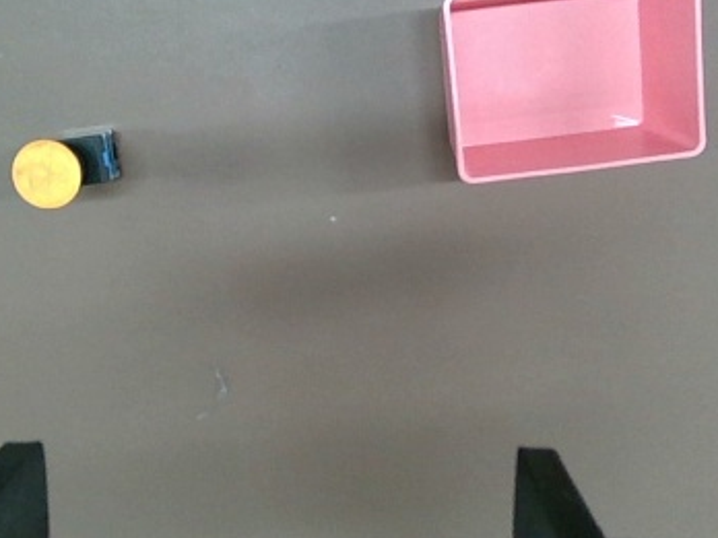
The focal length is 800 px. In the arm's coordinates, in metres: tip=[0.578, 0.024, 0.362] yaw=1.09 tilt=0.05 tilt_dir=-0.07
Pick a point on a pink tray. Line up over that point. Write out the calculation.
Pink tray: pixel (572, 73)
Going straight down, the gripper lands at: (309, 180)
Error right in the image ≈ 0.173 m
Error up in the image ≈ 0.069 m
Image right, in the arm's axes = (cos(yaw), sin(yaw)) = (cos(1.09), sin(1.09)) = (0.462, 0.887)
Image up, in the arm's axes = (-sin(yaw), cos(yaw)) = (-0.887, 0.462)
Move = error right * image right + error up * image up = 0.173 * (0.462, 0.887) + 0.069 * (-0.887, 0.462) = (0.019, 0.185) m
Target = tip + move = (0.578, 0.024) + (0.019, 0.185) = (0.597, 0.209) m
Length of the move = sqrt(0.019^2 + 0.185^2) = 0.186 m
Already lined up (within 0.02 m)? 0.186 >= 0.02, so no
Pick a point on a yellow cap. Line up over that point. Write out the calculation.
Yellow cap: pixel (44, 170)
Going straight down, the gripper lands at: (309, 180)
Error right in the image ≈ -0.146 m
Error up in the image ≈ 0.021 m
Image right, in the arm's axes = (cos(yaw), sin(yaw)) = (cos(1.09), sin(1.09)) = (0.462, 0.887)
Image up, in the arm's axes = (-sin(yaw), cos(yaw)) = (-0.887, 0.462)
Move = error right * image right + error up * image up = -0.146 * (0.462, 0.887) + 0.021 * (-0.887, 0.462) = (-0.086, -0.120) m
Target = tip + move = (0.578, 0.024) + (-0.086, -0.120) = (0.492, -0.096) m
Length of the move = sqrt((-0.086)^2 + (-0.120)^2) = 0.148 m
Already lined up (within 0.02 m)? 0.148 >= 0.02, so no
